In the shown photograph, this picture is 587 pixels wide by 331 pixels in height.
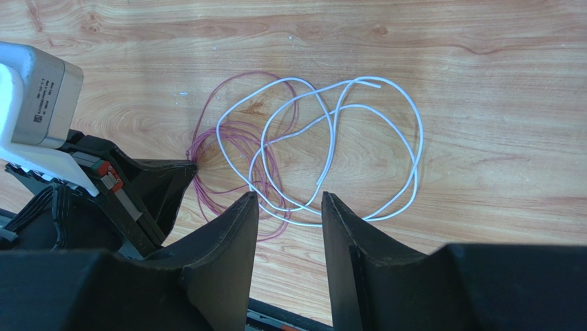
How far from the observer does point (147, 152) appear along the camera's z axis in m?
0.315

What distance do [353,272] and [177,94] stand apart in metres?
0.254

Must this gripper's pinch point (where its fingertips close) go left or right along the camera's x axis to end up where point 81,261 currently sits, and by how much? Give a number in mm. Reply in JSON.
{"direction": "left", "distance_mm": 23}

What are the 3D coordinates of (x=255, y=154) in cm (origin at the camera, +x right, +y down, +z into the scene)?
(-3.0, -0.7, 26.0)

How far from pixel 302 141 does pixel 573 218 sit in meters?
0.181

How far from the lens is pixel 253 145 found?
0.258 meters

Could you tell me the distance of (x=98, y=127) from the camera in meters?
0.334

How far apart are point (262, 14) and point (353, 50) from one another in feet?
0.242

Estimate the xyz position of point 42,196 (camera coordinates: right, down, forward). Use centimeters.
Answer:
(-14.6, 2.0, 17.3)

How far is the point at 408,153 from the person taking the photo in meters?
0.208

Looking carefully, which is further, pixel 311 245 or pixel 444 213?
pixel 311 245

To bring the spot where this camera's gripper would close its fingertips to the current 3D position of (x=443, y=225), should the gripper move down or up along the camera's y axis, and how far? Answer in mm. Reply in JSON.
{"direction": "down", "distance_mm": 28}

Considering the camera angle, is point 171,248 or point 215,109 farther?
point 215,109

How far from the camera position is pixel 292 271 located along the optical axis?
28.4 cm

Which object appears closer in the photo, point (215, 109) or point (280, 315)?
point (215, 109)

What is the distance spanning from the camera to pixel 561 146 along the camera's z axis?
17.3cm

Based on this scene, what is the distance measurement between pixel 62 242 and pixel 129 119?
179 millimetres

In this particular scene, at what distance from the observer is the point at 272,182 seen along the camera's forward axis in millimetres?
261

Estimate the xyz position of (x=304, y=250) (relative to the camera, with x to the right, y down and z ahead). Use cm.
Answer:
(1.4, 8.0, 27.0)

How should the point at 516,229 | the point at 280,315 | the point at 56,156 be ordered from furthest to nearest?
the point at 280,315
the point at 516,229
the point at 56,156

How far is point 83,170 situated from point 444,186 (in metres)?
0.226

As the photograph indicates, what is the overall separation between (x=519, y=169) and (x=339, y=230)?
0.521ft

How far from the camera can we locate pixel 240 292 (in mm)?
99

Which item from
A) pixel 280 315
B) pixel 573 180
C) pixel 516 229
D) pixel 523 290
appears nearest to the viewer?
pixel 523 290

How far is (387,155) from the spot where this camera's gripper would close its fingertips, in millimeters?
99

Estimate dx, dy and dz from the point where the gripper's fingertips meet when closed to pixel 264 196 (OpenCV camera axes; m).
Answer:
(-0.022, 0.013, 0.120)

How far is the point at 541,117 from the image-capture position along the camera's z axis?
0.172 meters
